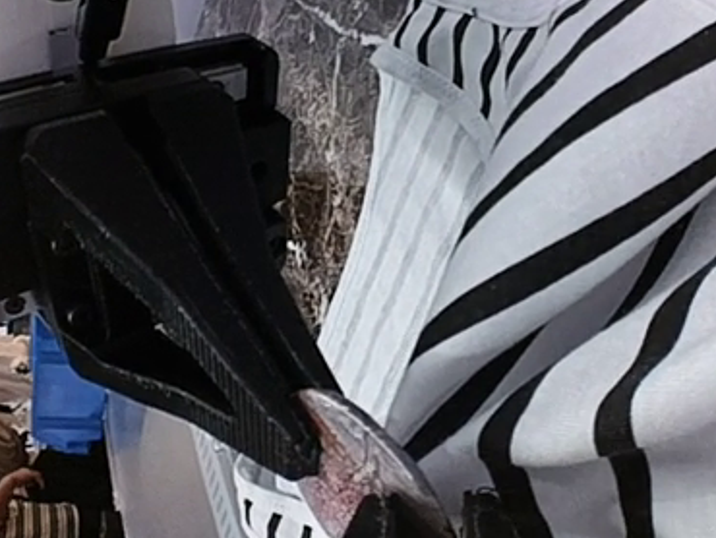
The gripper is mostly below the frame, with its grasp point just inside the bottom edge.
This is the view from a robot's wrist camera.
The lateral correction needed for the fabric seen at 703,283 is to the right.
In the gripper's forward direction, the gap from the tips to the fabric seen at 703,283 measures 3.3 centimeters.
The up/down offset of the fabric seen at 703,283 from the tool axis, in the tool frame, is 2.1 centimeters up.
